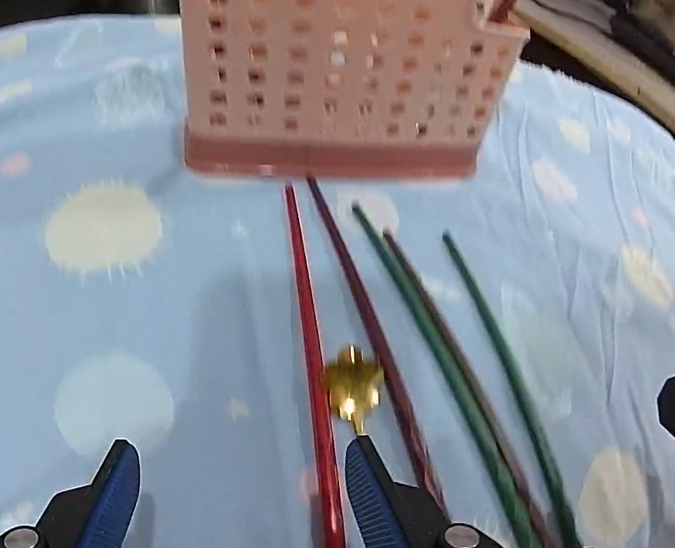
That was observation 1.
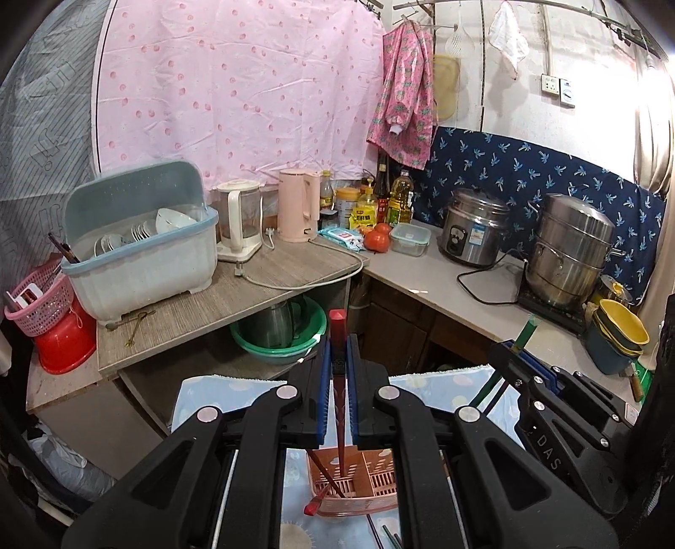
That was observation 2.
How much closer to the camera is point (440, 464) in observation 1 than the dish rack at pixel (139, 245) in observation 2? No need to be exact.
23 centimeters
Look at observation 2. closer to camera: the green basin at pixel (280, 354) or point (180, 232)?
point (180, 232)
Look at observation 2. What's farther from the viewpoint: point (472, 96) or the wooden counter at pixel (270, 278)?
point (472, 96)
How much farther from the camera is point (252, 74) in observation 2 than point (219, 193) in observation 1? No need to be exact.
37 centimeters
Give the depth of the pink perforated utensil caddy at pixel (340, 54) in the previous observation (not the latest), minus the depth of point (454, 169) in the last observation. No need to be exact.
-84 centimeters
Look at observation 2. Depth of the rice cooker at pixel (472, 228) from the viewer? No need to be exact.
81 centimeters
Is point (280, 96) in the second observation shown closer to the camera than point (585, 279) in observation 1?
no
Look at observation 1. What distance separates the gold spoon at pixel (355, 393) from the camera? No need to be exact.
19 centimeters
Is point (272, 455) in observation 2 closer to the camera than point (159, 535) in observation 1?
yes
